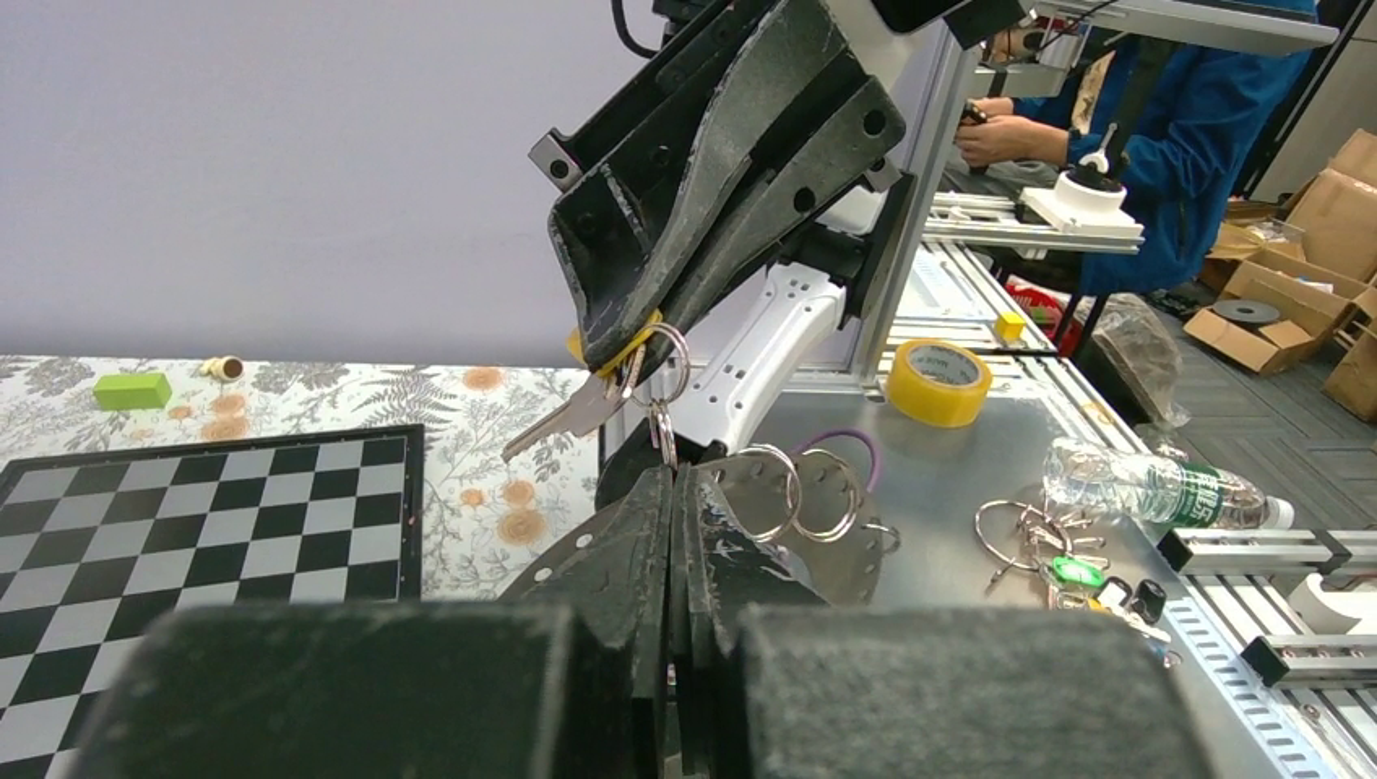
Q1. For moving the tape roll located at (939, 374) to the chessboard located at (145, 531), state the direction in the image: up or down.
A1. down

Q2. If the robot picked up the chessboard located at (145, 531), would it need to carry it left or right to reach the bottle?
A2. right

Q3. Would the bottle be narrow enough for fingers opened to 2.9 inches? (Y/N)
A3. Y

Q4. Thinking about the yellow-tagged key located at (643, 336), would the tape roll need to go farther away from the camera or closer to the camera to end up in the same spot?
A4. closer

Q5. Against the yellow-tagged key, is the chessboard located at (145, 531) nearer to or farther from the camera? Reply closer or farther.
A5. farther

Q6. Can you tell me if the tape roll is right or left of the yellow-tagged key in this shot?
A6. right

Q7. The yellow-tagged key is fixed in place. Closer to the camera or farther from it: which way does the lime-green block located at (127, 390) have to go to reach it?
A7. closer

